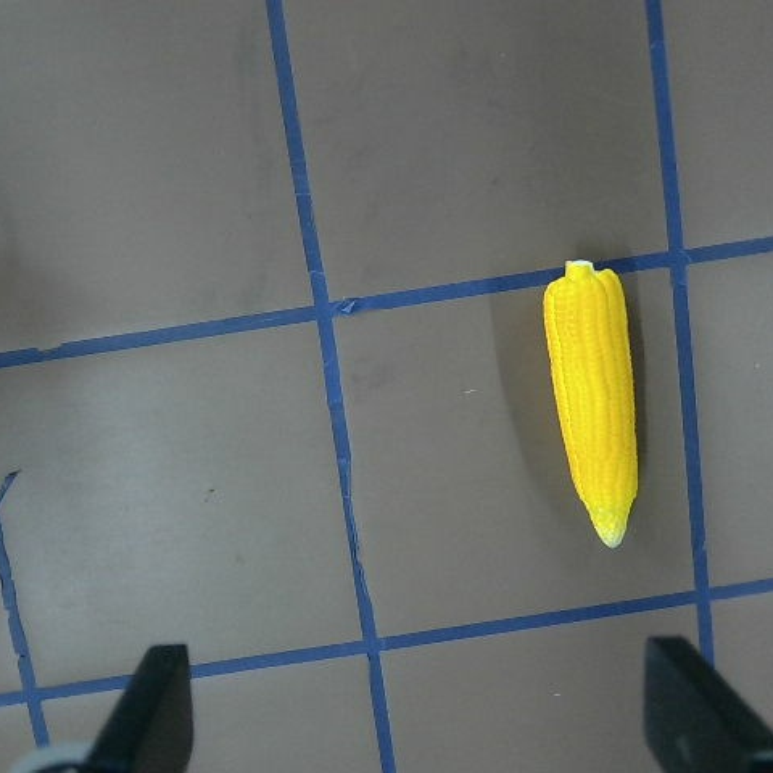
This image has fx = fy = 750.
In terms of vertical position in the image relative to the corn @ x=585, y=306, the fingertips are further down.
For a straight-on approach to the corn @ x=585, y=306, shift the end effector 4.8 inches to the right and 3.0 inches up.
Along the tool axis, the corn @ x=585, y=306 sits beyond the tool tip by 11.9 inches.
